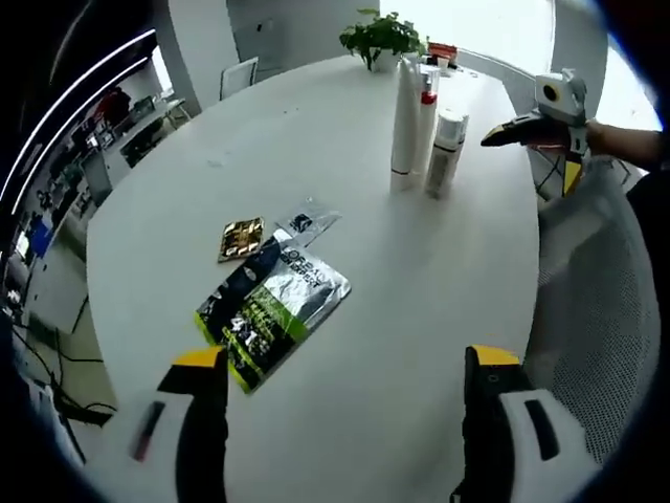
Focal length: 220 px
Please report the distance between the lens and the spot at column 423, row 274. 229mm
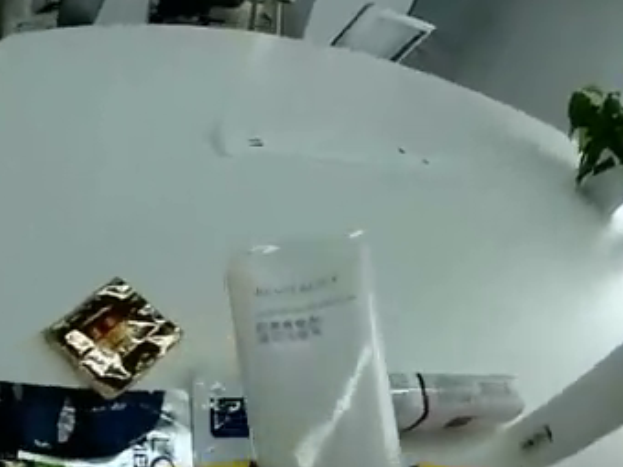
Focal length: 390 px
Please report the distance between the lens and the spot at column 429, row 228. 379mm
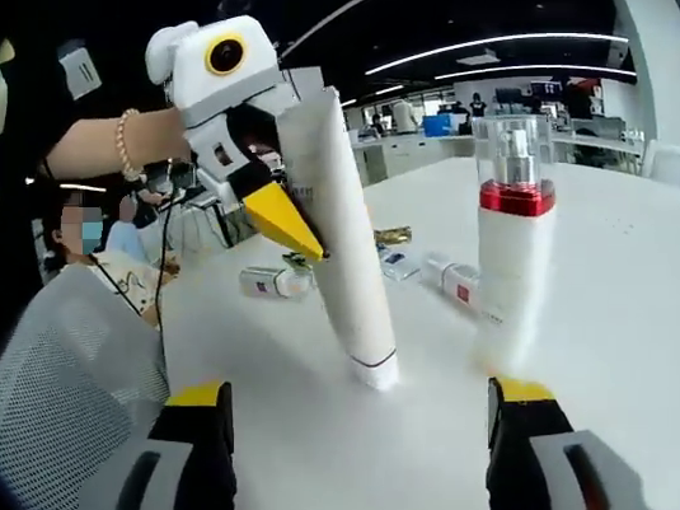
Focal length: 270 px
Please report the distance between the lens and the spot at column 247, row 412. 182mm
